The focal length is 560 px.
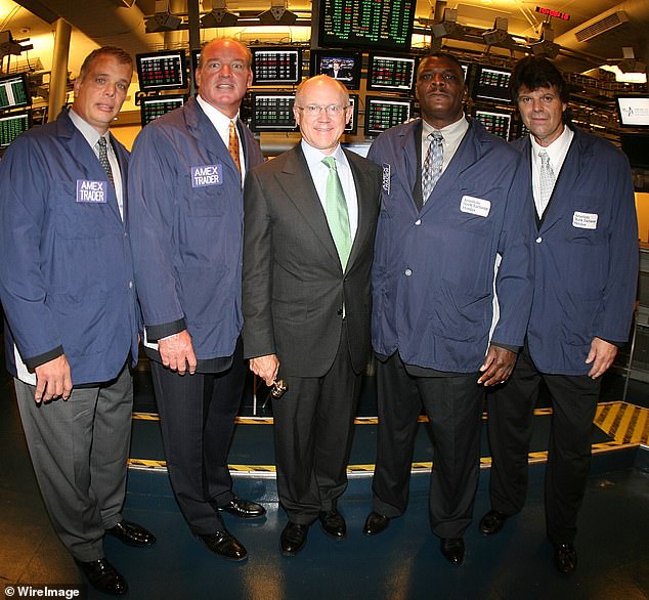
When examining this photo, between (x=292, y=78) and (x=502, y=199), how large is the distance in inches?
148

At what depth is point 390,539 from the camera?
254 centimetres

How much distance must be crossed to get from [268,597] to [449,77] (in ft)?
6.96

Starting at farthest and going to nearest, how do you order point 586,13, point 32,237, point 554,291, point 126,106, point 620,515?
point 126,106
point 586,13
point 620,515
point 554,291
point 32,237

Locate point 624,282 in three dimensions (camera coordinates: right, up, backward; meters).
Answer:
(1.18, 0.07, -2.21)

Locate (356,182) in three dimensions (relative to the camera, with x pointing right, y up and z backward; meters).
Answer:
(0.13, 0.46, -2.21)

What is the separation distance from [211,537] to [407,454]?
910 millimetres

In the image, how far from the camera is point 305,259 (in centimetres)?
212

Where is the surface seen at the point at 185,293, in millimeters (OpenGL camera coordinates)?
(-521, 25, -2117)

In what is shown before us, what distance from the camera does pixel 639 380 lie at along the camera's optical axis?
5.05m

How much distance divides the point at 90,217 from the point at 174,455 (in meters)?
0.99

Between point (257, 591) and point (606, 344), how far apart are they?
5.49ft

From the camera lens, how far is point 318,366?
2207 mm

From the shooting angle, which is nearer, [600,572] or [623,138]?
[600,572]

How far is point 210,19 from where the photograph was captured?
17.7ft

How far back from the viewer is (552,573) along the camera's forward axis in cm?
234

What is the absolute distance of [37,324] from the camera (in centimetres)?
187

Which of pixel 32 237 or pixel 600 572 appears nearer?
pixel 32 237

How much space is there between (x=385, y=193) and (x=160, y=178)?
2.90 ft

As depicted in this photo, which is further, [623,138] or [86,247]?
[623,138]

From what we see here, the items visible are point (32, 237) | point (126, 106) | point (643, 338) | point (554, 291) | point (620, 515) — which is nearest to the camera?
point (32, 237)

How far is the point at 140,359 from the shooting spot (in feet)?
15.9

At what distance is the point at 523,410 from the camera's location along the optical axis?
2475 mm
